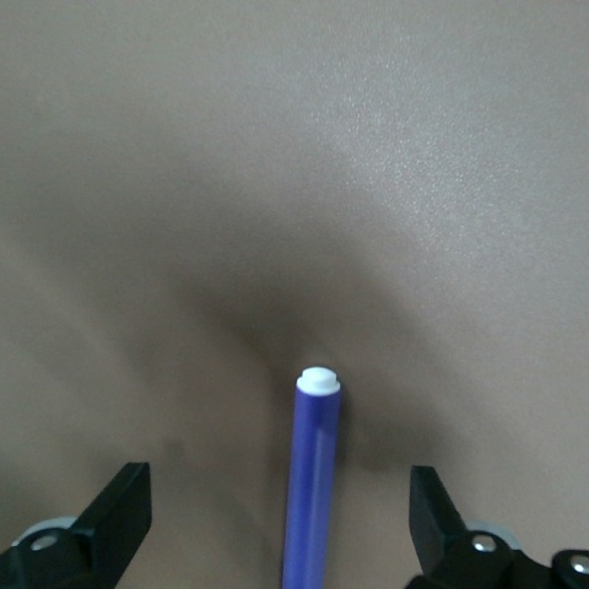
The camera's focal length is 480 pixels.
Measured at the fingertips, my distance to the purple pen located at (314,479) is 12 millimetres.
